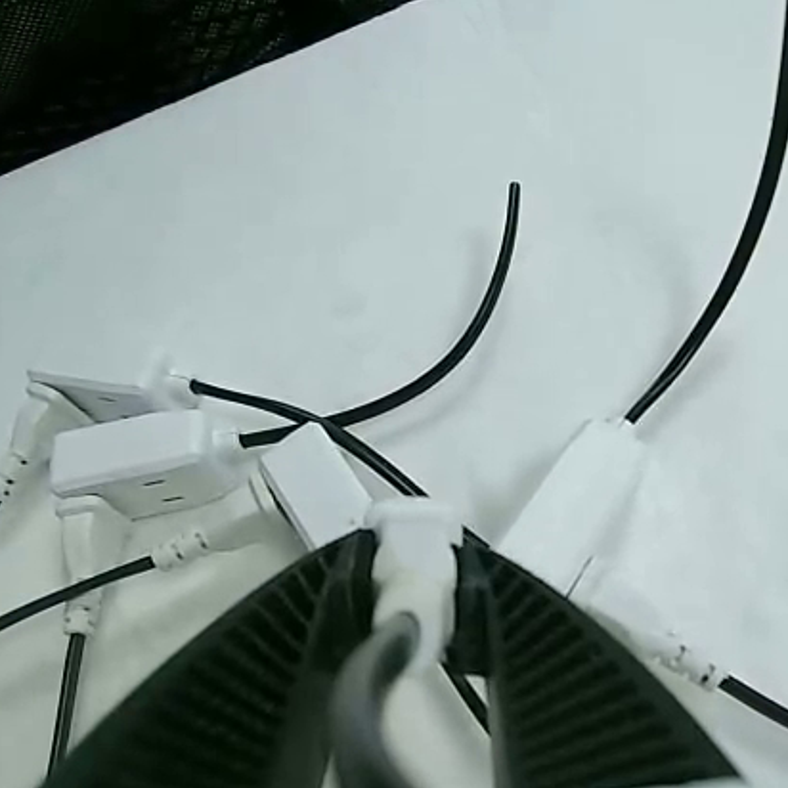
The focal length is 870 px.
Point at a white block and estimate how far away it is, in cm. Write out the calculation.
Pixel: (312, 481)
Edge pixels: (283, 507), (349, 465)
Apparent size = √((349 − 283)² + (507 − 465)²) = 78 px
Physical size ≈ 2.0 cm
Depth = focal length × physical size / apparent size = 870 × 2.0 / 78 = 22.3 cm
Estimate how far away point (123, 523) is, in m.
0.254
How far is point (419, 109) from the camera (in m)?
0.335
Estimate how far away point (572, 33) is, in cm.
33.1
